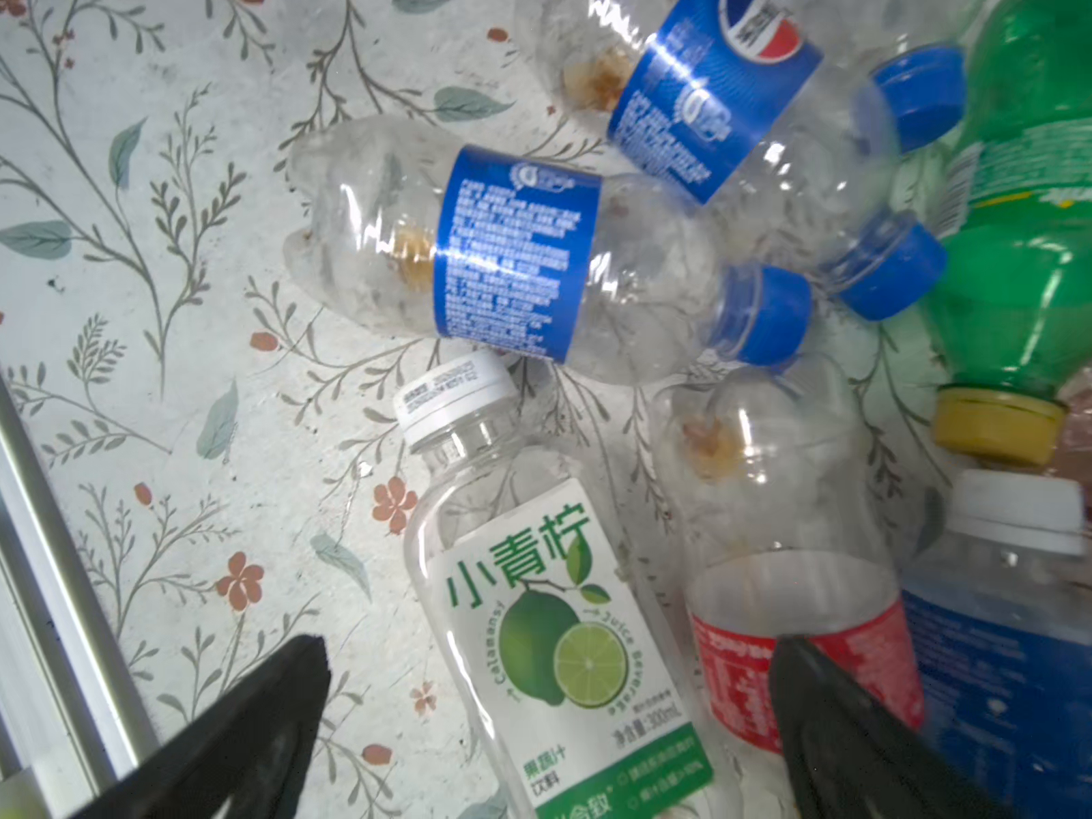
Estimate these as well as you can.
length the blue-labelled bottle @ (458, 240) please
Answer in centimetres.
14.8 cm.
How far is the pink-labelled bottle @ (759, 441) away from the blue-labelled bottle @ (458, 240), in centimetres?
9.7 cm.
